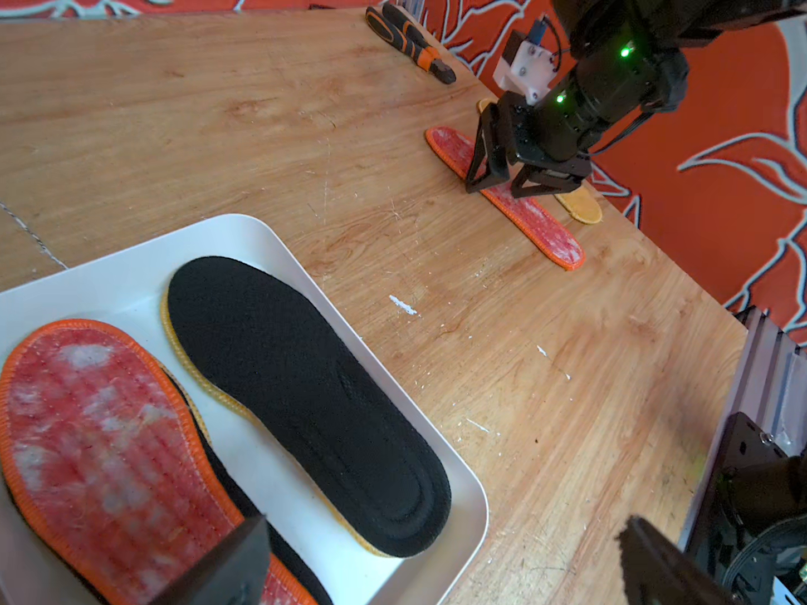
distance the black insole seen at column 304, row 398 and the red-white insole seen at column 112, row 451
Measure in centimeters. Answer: 9.6 centimeters.
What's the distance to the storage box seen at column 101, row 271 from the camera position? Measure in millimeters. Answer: 223 millimeters.
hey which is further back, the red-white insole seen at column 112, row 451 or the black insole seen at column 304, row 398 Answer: The black insole.
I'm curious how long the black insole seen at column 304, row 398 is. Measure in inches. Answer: 9.2 inches.
